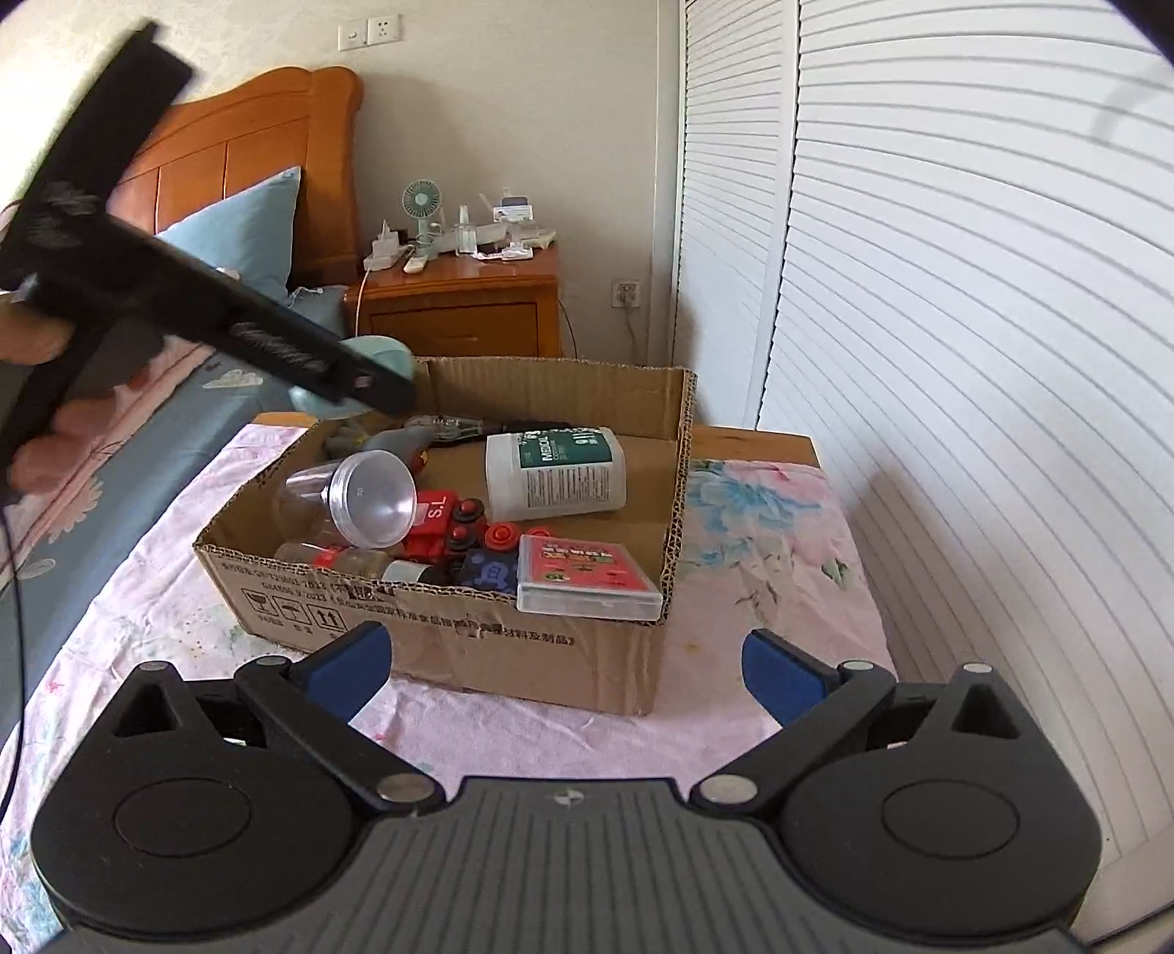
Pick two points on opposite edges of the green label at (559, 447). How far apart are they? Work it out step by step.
Real span ≈ 5.4 cm
Edges: (519, 450), (607, 444)
Span in pixels = √((607 − 519)² + (450 − 444)²) = 88 px
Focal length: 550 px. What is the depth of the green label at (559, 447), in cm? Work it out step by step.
Depth = focal length × real span ÷ span in pixels = 550 × 5.4 ÷ 88 = 33.8 cm
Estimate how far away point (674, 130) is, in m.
1.173
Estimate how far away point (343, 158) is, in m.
1.054
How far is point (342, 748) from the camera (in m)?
0.062
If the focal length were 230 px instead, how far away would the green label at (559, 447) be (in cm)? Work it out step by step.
Depth = focal length × real span ÷ span in pixels = 230 × 5.4 ÷ 88 = 14.1 cm
